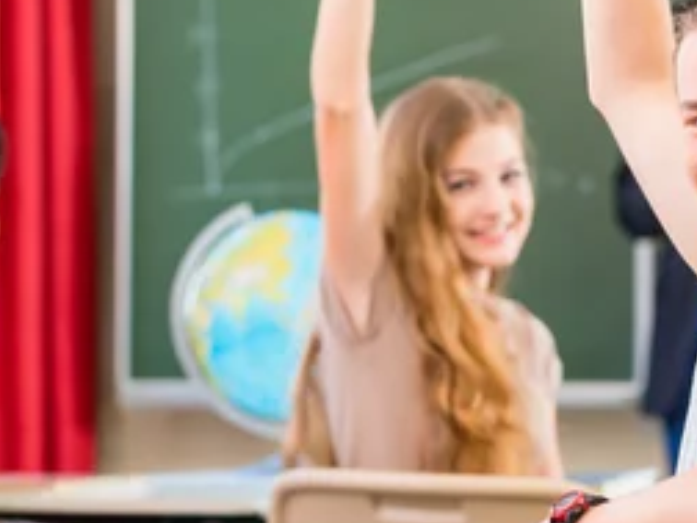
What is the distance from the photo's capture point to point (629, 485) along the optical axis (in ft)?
13.8

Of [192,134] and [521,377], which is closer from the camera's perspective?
[521,377]

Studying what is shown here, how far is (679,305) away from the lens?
5795 mm

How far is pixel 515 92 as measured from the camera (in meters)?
6.11

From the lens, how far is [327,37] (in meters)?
3.76

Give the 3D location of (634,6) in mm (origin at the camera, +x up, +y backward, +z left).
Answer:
(251, -2507, -283)

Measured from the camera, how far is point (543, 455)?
4.05m

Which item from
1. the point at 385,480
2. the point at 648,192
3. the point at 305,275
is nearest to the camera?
the point at 648,192

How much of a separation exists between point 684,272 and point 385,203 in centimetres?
188

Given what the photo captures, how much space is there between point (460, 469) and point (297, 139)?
7.79ft

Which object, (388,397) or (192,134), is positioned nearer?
(388,397)

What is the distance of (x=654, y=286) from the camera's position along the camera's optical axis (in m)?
6.00

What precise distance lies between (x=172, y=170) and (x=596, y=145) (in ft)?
3.46

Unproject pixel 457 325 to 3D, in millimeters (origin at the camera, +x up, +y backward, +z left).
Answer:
(-98, -3916, -168)

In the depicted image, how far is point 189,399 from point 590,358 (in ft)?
3.24

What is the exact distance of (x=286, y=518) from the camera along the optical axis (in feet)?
11.6

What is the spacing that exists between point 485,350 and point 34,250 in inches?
96.3

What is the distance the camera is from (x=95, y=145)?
6504 mm

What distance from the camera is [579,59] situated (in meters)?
6.07

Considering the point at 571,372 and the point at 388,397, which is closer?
the point at 388,397

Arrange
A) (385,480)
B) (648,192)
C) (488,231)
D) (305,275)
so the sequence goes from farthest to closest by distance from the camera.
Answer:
(305,275) → (488,231) → (385,480) → (648,192)

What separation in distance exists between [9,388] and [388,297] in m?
2.39

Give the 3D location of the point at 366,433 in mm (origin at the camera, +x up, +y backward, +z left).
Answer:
(-268, -3993, -28)
